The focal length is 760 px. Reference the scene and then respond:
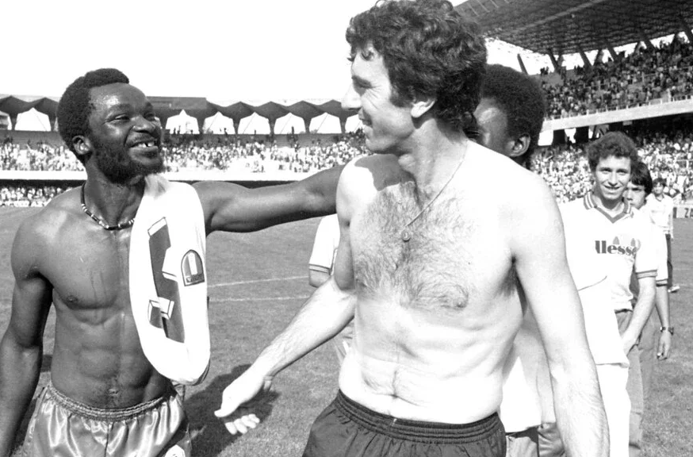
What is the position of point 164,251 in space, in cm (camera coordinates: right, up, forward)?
(-76, -10, 317)

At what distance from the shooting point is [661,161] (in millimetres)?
39900

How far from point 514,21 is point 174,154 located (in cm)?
2968

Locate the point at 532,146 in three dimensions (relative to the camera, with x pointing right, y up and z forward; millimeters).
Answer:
(731, 323, 3003)

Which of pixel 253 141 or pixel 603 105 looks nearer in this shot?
pixel 603 105

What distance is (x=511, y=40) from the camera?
5660 cm

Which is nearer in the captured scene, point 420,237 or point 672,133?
point 420,237

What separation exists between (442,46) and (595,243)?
3.08 m

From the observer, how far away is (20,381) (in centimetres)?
324

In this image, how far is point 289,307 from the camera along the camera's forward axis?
40.0ft

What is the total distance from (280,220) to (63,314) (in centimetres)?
102

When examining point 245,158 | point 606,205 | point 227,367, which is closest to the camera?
point 606,205

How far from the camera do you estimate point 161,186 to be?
3367 millimetres

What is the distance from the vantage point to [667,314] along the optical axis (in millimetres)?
5699

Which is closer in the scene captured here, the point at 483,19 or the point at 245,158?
the point at 483,19

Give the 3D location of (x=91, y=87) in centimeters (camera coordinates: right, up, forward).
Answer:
(-112, 62, 332)

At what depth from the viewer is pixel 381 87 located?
2376 millimetres

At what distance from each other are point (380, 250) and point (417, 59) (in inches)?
23.9

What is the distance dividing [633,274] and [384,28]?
3.78 metres

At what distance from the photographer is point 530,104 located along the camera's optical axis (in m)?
2.90

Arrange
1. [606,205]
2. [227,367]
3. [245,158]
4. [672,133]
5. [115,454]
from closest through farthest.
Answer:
[115,454], [606,205], [227,367], [672,133], [245,158]

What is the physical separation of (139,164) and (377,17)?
136 centimetres

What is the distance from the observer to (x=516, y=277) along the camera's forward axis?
2.30 meters
